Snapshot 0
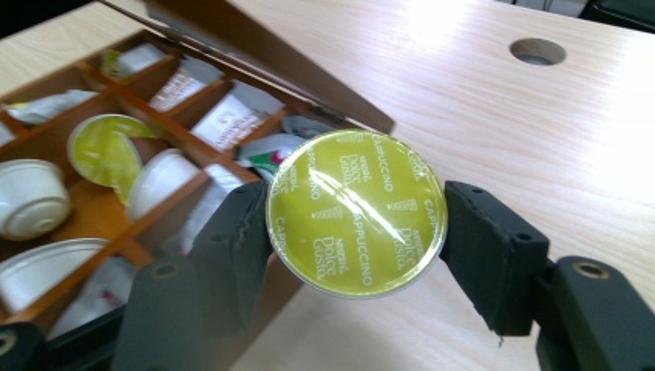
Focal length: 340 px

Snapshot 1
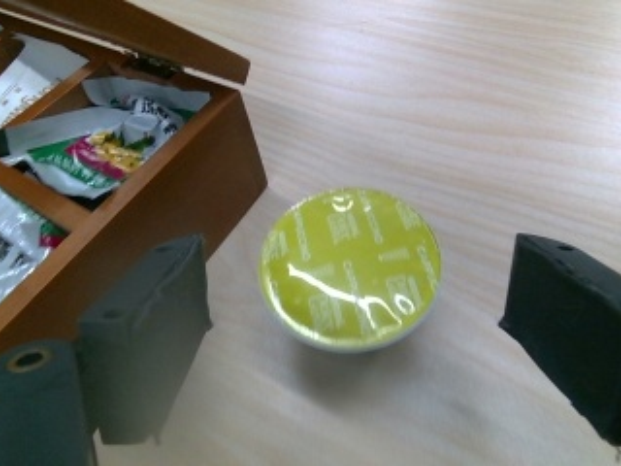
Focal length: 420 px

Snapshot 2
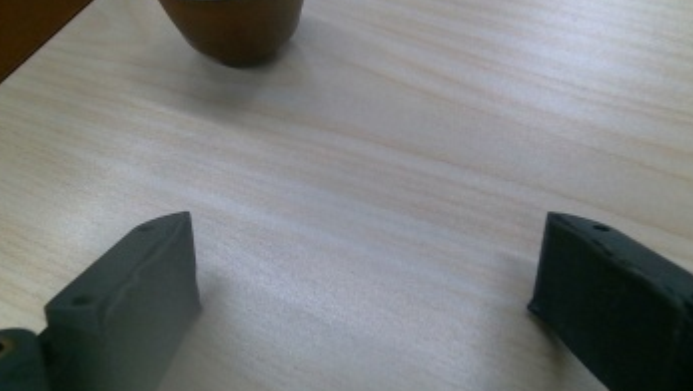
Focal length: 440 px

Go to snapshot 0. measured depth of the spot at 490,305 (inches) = 3
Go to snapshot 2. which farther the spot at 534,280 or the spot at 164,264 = spot at 534,280
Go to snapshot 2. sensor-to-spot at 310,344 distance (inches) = 4
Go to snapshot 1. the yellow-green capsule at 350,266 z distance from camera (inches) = 4
